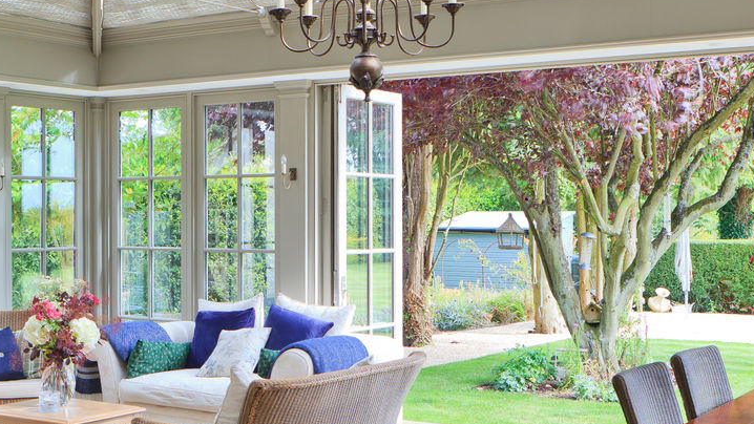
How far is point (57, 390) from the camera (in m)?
5.156
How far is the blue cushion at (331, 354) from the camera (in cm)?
499.6
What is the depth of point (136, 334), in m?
6.492
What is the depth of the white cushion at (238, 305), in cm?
656.6
